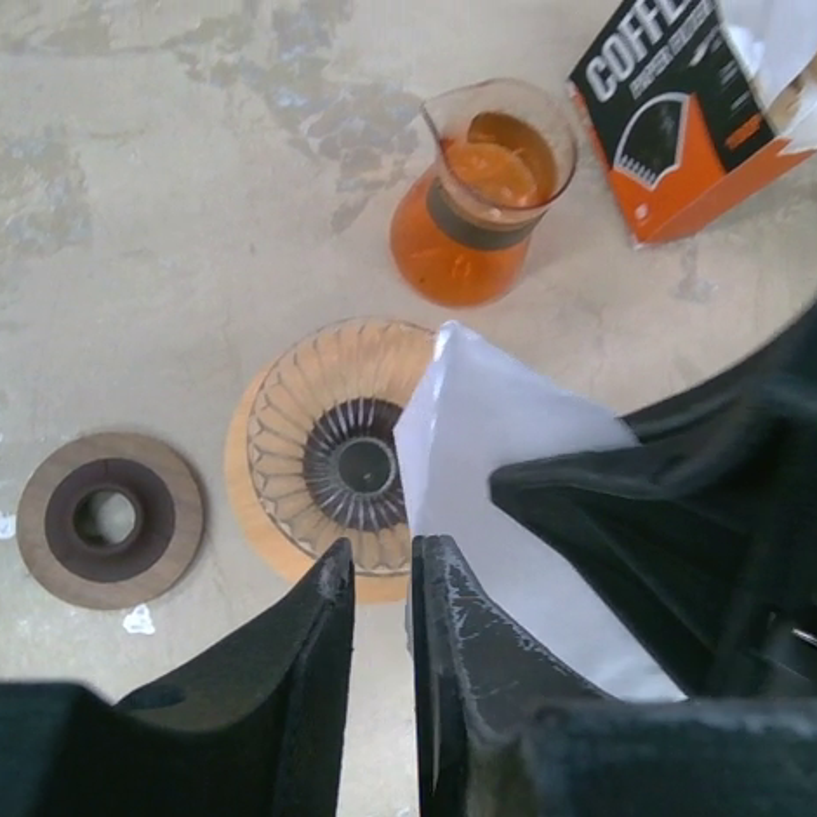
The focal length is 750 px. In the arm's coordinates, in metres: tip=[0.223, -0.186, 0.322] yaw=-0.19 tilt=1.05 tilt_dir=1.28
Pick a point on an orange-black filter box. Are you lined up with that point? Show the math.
Orange-black filter box: at (704, 73)
Going straight down, the gripper lands at: (332, 573)
Offset right in the picture: about 0.197 m
Offset up in the picture: about 0.277 m
Picture right, in the arm's axes = (cos(yaw), sin(yaw)) = (cos(-0.19), sin(-0.19)) = (0.982, -0.189)
Picture up, in the arm's axes = (-sin(yaw), cos(yaw)) = (0.189, 0.982)
Move = offset right * picture right + offset up * picture up = 0.197 * (0.982, -0.189) + 0.277 * (0.189, 0.982) = (0.246, 0.235) m
Goal = tip + move = (0.223, -0.186) + (0.246, 0.235) = (0.469, 0.049) m
Distance to move = sqrt(0.246^2 + 0.235^2) = 0.340 m
Lined up (within 0.02 m)? 0.340 >= 0.02, so no
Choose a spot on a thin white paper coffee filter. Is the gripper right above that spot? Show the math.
Thin white paper coffee filter: at (489, 418)
Going straight down, the gripper lands at: (332, 573)
Offset right in the picture: about 0.025 m
Offset up in the picture: about 0.032 m
Picture right, in the arm's axes = (cos(yaw), sin(yaw)) = (cos(-0.19), sin(-0.19)) = (0.982, -0.189)
Picture up, in the arm's axes = (-sin(yaw), cos(yaw)) = (0.189, 0.982)
Move = offset right * picture right + offset up * picture up = 0.025 * (0.982, -0.189) + 0.032 * (0.189, 0.982) = (0.031, 0.027) m
Goal = tip + move = (0.223, -0.186) + (0.031, 0.027) = (0.254, -0.159) m
Distance to move = sqrt(0.031^2 + 0.027^2) = 0.041 m
Lined up (within 0.02 m)? 0.041 >= 0.02, so no
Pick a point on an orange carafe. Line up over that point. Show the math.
Orange carafe: at (473, 204)
Going straight down, the gripper lands at: (332, 573)
Offset right in the picture: about 0.060 m
Offset up in the picture: about 0.180 m
Picture right, in the arm's axes = (cos(yaw), sin(yaw)) = (cos(-0.19), sin(-0.19)) = (0.982, -0.189)
Picture up, in the arm's axes = (-sin(yaw), cos(yaw)) = (0.189, 0.982)
Move = offset right * picture right + offset up * picture up = 0.060 * (0.982, -0.189) + 0.180 * (0.189, 0.982) = (0.093, 0.165) m
Goal = tip + move = (0.223, -0.186) + (0.093, 0.165) = (0.316, -0.021) m
Distance to move = sqrt(0.093^2 + 0.165^2) = 0.189 m
Lined up before the move (within 0.02 m)? 0.189 >= 0.02, so no
